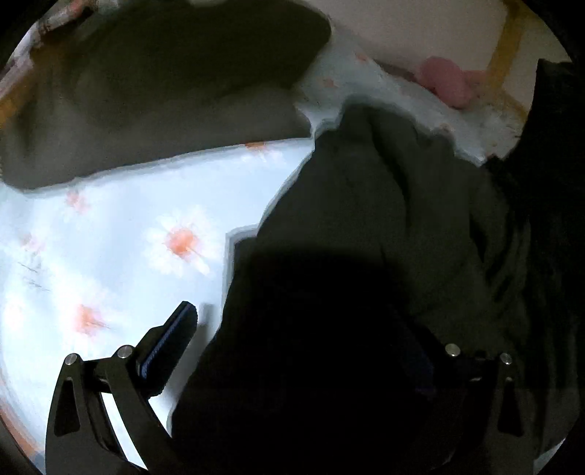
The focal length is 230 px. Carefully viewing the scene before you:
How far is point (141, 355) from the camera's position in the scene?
6.4 centimetres

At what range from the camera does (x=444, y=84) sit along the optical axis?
0.47m

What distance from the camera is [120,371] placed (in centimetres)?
5.2

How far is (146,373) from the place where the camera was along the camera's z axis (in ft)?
0.19

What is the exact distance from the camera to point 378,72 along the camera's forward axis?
33.0 cm

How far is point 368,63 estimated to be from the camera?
315 mm
